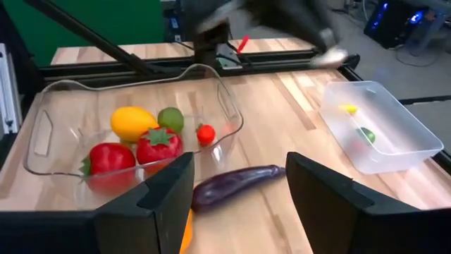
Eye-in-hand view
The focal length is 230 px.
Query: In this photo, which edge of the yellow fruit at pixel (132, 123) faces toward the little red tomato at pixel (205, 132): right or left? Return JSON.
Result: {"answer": "right"}
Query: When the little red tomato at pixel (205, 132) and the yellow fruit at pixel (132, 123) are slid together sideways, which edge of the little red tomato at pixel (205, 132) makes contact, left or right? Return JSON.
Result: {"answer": "left"}
